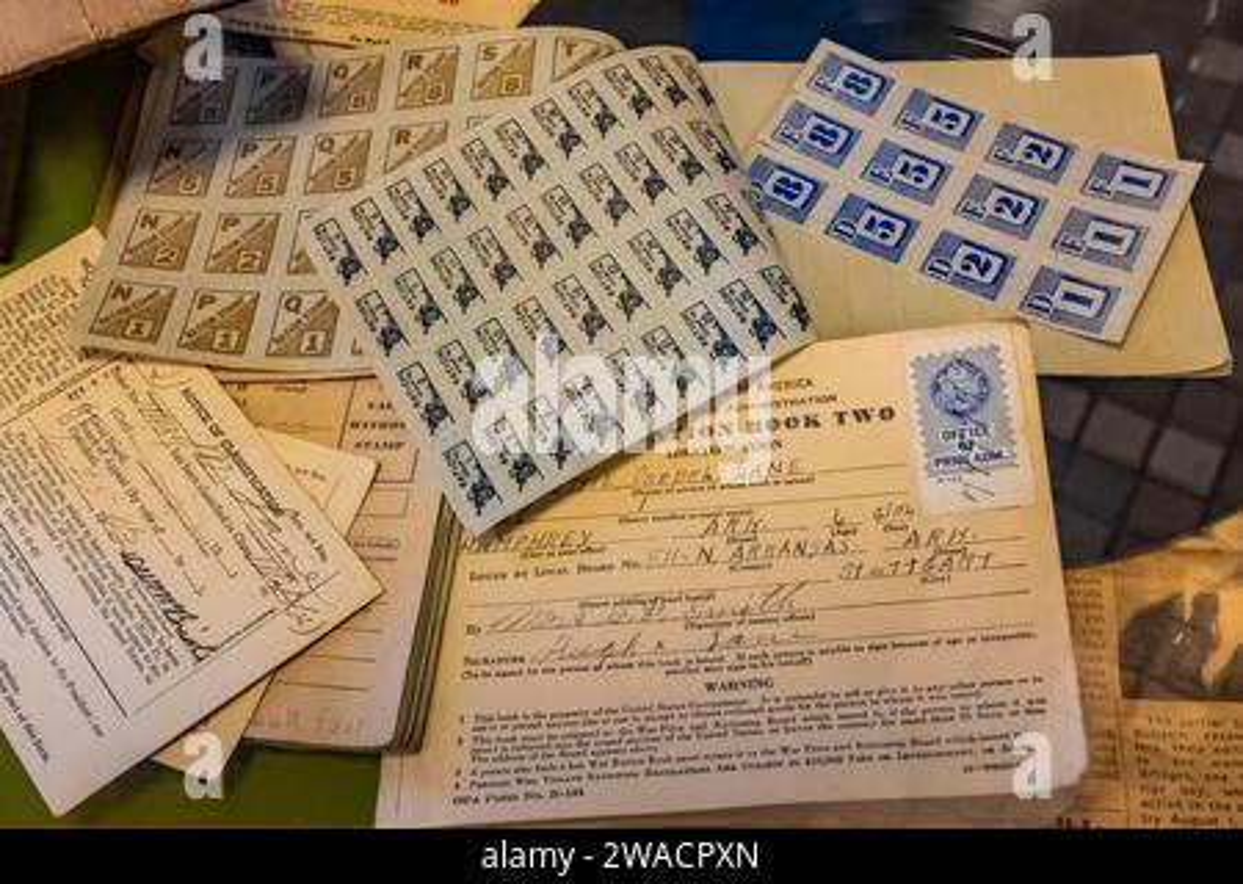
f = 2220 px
(1) I need to know if the blue ration stamp near column 968, row 266 is closer than 80 centimetres to the camera.
Options: Yes | No
Solution: Yes
(2) More than 120 centimetres between the camera and the sheet of ration stamps near column 277, row 178?
Options: Yes | No
Solution: No
(3) Tell me the distance between the camera and the open booklet near column 774, row 611.
Options: 22 centimetres | 44 centimetres | 11 centimetres | 89 centimetres
Solution: 44 centimetres
(4) Quick one: depth of pixel column 1219, row 517?
Options: 12 centimetres | 23 centimetres | 45 centimetres
Solution: 45 centimetres
(5) depth of pixel column 109, row 573
Options: 45 centimetres | 75 centimetres
Solution: 45 centimetres
(6) From where this photo was taken, how far away is pixel column 354, row 614?
Options: 21 centimetres | 10 centimetres | 5 centimetres | 44 centimetres
Solution: 44 centimetres
(7) Give the depth of pixel column 772, row 584 relative to the camera.
Options: 118 centimetres | 27 centimetres | 72 centimetres | 44 centimetres
Solution: 44 centimetres
(8) how far is the open booklet near column 774, row 611 from the sheet of ration stamps near column 277, row 178 in real life
Options: 15 centimetres | 27 centimetres
Solution: 15 centimetres
